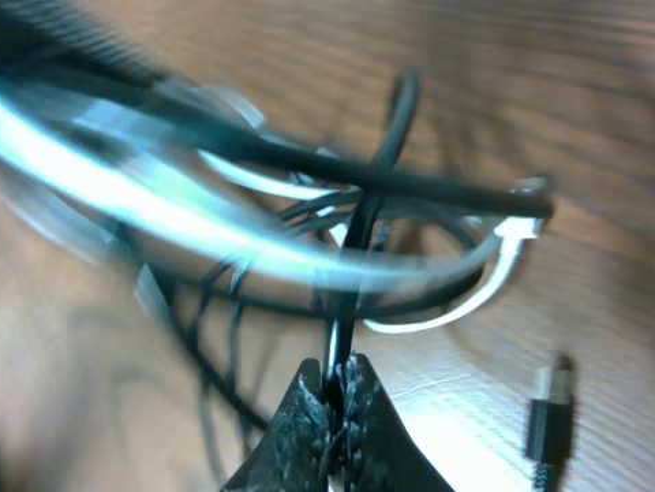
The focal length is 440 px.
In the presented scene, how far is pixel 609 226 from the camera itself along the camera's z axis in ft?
0.550

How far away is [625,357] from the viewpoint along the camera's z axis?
155mm

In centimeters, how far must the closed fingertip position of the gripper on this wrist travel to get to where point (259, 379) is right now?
16.3

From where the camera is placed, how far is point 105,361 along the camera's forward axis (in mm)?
344

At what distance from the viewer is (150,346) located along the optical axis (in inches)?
12.39

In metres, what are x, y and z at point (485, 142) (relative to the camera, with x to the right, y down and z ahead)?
(0.073, -0.048, 0.204)

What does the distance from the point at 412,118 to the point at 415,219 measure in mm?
58

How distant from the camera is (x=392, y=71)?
0.245m

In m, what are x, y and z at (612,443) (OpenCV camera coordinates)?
(0.098, 0.068, 0.152)

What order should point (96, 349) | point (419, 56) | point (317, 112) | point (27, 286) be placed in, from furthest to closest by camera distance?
1. point (27, 286)
2. point (96, 349)
3. point (317, 112)
4. point (419, 56)

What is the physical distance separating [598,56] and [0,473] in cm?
54.4

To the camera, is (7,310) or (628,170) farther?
(7,310)

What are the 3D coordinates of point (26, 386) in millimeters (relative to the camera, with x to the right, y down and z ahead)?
(-282, 131, 410)

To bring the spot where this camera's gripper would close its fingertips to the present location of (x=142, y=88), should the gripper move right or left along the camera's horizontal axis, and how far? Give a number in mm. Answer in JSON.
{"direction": "left", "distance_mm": 33}

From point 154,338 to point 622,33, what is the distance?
0.317m

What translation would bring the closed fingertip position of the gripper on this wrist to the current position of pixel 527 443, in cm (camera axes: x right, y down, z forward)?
(7.6, 4.0, 7.2)

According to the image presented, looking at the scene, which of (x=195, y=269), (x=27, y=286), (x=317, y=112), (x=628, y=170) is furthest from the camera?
(x=27, y=286)

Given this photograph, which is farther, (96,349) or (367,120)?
(96,349)

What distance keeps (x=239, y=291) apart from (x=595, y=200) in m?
0.194

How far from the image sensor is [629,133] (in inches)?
6.72

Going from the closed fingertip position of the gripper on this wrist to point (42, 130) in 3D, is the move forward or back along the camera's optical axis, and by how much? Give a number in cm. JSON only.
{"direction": "back", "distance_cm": 2.2}

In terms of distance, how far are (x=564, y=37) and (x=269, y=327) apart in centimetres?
20.4

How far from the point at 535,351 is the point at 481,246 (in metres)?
0.047

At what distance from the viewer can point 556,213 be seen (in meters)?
0.179

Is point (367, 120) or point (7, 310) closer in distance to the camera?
point (367, 120)

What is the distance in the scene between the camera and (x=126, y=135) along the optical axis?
7.9cm

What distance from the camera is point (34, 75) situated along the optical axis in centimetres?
7.1
